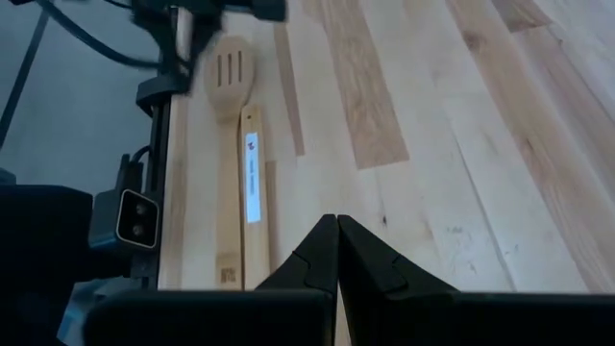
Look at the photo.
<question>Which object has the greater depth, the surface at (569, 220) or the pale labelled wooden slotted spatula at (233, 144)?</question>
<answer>The pale labelled wooden slotted spatula at (233, 144)</answer>
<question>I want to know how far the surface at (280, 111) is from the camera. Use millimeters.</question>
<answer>Roughly 318mm</answer>
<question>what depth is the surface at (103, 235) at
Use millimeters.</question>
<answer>Roughly 233mm</answer>
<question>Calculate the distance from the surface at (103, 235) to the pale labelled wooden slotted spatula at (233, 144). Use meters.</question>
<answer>Roughly 0.13m</answer>
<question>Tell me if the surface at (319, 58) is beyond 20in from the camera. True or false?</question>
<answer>False</answer>
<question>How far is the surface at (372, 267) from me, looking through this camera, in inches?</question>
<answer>Roughly 3in</answer>
